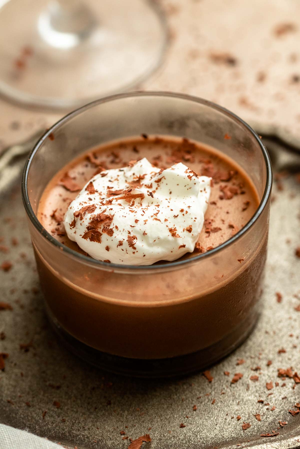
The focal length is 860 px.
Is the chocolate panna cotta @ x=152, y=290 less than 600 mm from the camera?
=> Yes
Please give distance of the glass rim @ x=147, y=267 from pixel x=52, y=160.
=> Around 81 mm, point to point.
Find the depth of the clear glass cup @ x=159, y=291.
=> Looks like 277 mm.
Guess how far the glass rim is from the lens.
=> 270 mm from the camera.
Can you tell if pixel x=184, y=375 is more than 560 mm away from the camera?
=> No
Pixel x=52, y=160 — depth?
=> Close to 331 mm.
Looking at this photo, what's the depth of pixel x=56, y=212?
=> 320 mm from the camera.
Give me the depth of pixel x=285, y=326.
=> About 328 mm from the camera.
